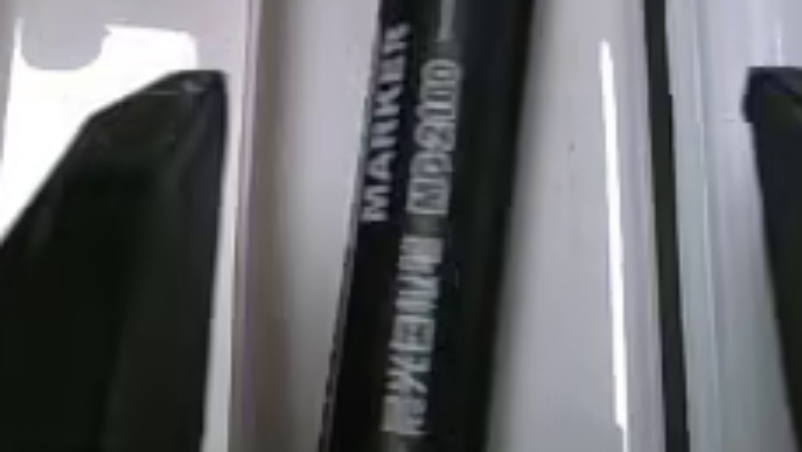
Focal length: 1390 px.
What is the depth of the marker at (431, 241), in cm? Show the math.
Real span: about 1.5 cm
Edge pixels: (356, 233), (502, 249)
Span in pixels = sqrt((502 - 356)^2 + (249 - 233)^2) = 147 px
Distance from the camera = focal length * real span / span in pixels = 1390 * 1.5 / 147 = 14.2 cm
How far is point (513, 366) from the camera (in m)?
0.147
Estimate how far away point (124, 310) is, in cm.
8.7
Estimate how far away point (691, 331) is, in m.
0.144
